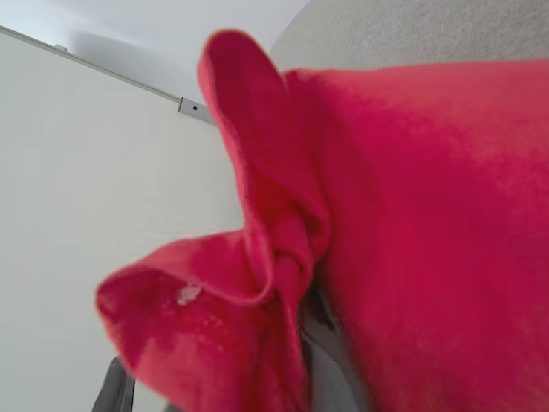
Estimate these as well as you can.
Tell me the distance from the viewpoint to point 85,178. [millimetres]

856 mm

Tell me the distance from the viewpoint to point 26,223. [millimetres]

810 mm

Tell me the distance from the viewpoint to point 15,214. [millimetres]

801 mm

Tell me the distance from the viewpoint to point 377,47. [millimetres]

255 mm

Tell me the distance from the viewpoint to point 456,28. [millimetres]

182 mm

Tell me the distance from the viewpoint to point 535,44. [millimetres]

138 mm

